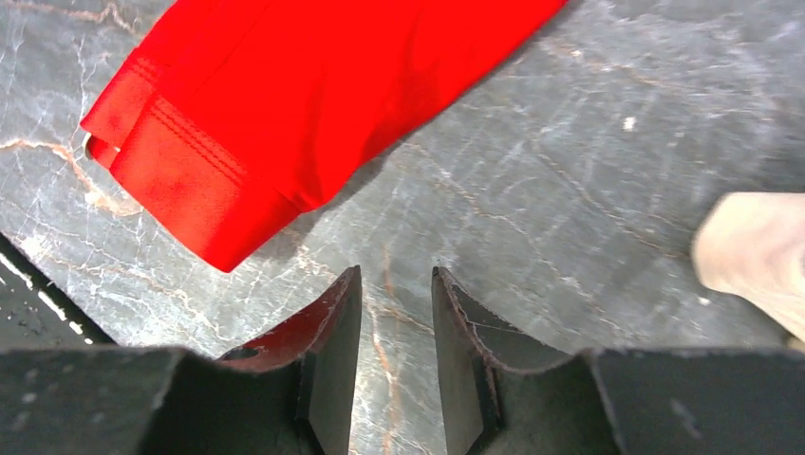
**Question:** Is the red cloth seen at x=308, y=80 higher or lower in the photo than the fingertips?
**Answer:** higher

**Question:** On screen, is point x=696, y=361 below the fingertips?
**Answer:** yes

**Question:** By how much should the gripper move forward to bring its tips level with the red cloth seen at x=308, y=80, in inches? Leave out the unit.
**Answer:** 2.1

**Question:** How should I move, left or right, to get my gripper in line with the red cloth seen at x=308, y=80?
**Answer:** left

